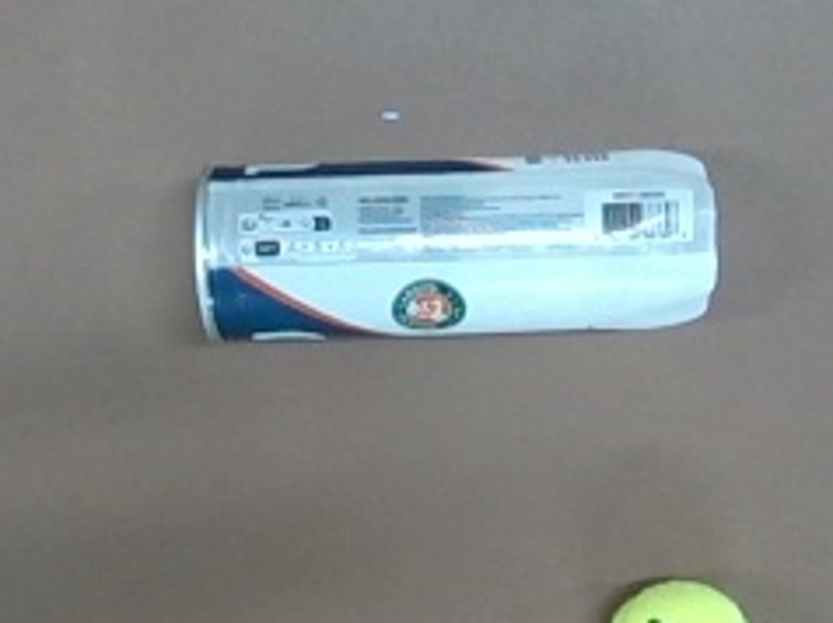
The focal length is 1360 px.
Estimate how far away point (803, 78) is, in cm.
60.0
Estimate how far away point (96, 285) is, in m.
0.618
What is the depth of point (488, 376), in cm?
62.5
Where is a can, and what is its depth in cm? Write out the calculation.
Position in the image: (453, 250)
Endpoints: (193, 255), (714, 238)
Size in the image = sqrt((714 - 193)**2 + (255 - 238)**2) = 521 px
Physical size ~ 20.9 cm
Distance = focal length * physical size / size in the image = 1360 * 20.9 / 521 = 54.6 cm
